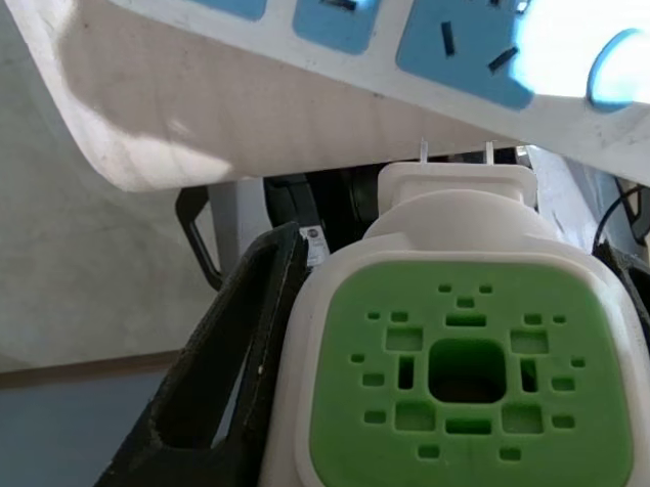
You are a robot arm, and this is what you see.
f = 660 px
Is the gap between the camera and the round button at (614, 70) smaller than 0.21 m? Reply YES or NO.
YES
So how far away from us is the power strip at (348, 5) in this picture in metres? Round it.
0.16 m
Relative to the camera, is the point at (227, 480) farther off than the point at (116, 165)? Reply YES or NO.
NO
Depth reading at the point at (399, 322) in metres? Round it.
0.09 m
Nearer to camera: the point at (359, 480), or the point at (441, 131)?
the point at (359, 480)
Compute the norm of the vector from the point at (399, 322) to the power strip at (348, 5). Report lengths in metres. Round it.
0.10 m
